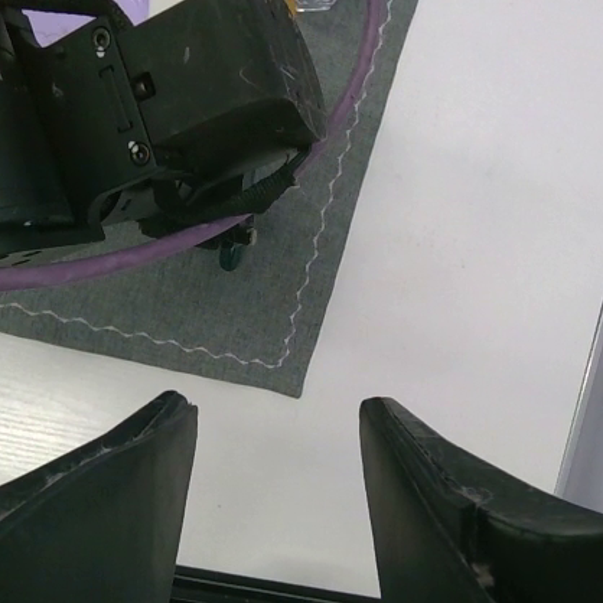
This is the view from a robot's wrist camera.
Question: In this picture, how far from the camera is the placemat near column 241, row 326, in centimetres? Just the number.
Answer: 42.7

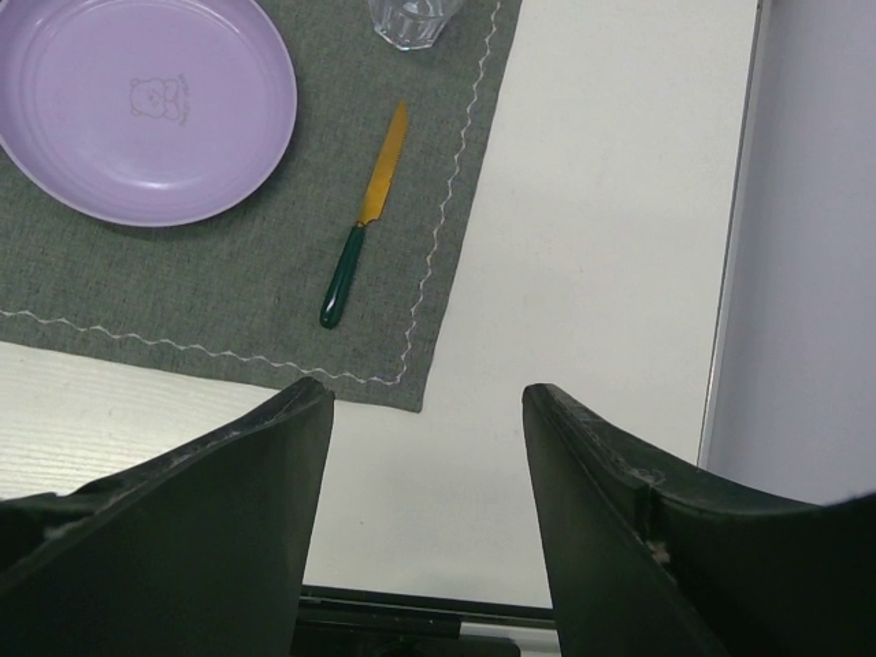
Question: In this picture, how far from the camera is the purple plate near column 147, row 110, in centimetres? Just the number.
Answer: 38.6

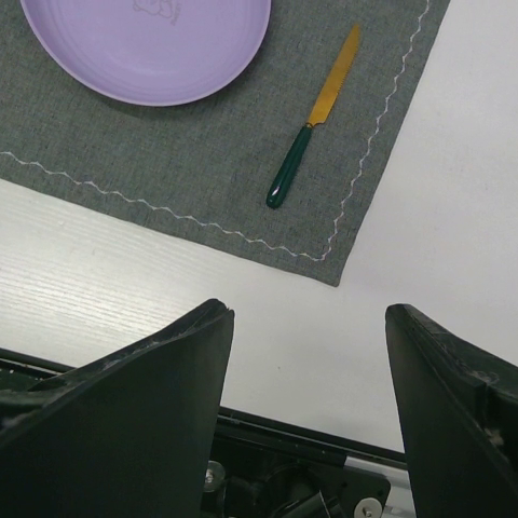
Question: In this picture, how far from the camera is the purple plate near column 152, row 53, in centimetres? Just the number.
Answer: 36.8

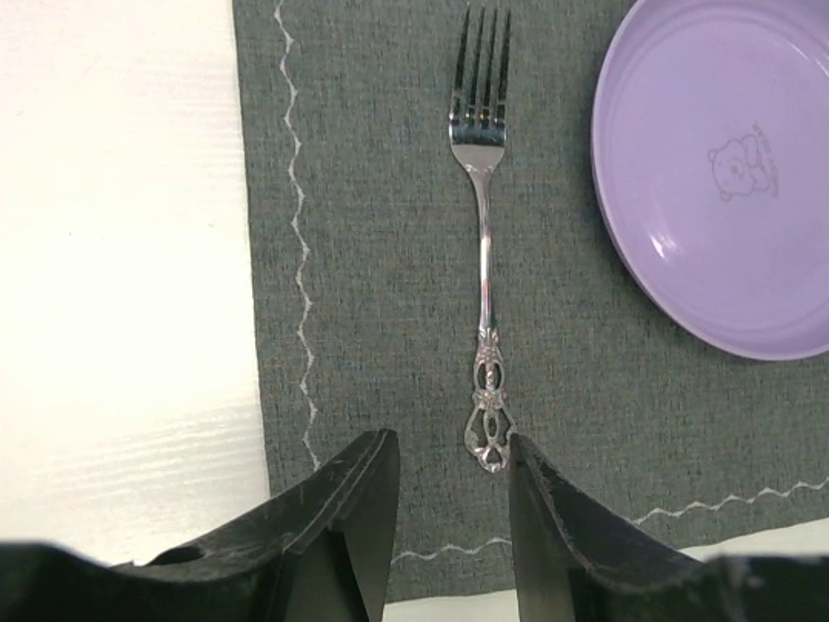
Question: In this picture, how far from the camera is the purple plate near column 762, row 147, in centimetres? Just the number.
Answer: 31.6

